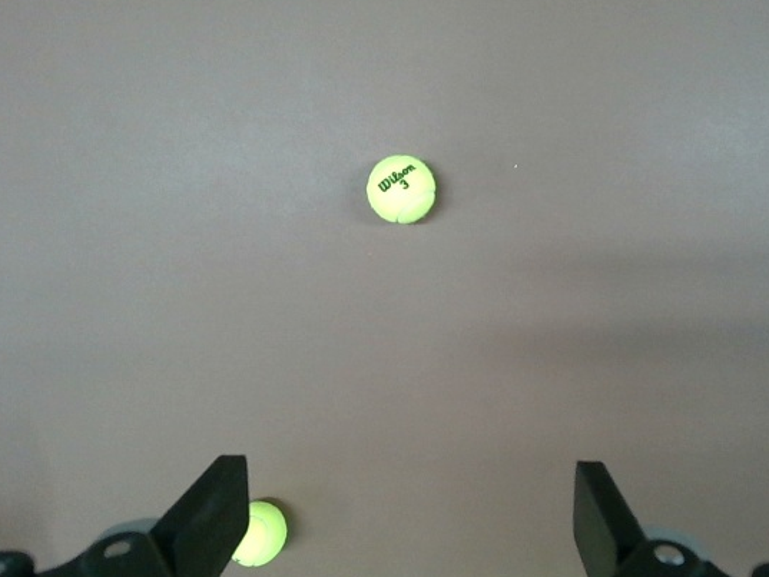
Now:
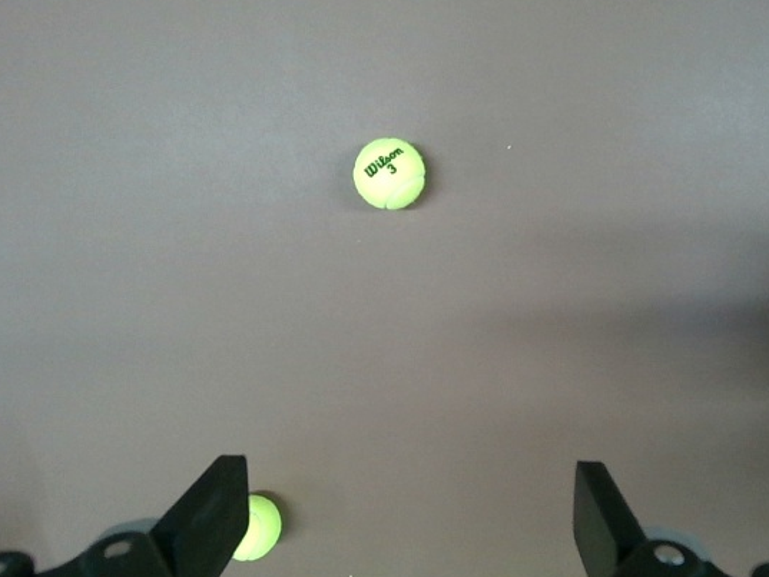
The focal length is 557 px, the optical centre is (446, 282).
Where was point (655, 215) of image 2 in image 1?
[655, 233]
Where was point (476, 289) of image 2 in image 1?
[482, 302]
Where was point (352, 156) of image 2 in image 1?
[366, 172]
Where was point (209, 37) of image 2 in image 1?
[231, 57]
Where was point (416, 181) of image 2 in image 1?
[426, 196]
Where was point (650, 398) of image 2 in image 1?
[650, 411]
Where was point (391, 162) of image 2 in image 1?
[404, 178]
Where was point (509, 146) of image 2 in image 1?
[515, 165]
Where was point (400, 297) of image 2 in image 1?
[408, 308]
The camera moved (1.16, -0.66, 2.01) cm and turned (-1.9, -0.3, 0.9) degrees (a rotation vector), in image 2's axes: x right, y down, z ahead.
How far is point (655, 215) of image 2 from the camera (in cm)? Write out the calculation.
Match in image 1: (655, 233)
Lens distortion: small
Corrected for the turn = (655, 233) rotated by (1.9, 0.3, -0.9) degrees = (658, 211)
Parallax in y = 211 - 215 = -4 px, too small to triangulate
Depth ≈ 57.9 cm
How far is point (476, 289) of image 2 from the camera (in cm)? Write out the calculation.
Match in image 1: (482, 302)
Lens distortion: small
Corrected for the turn = (482, 302) rotated by (1.9, 0.3, -0.9) degrees = (485, 283)
Parallax in x = 485 - 476 = 9 px, too small to triangulate
Depth ≈ 59.7 cm
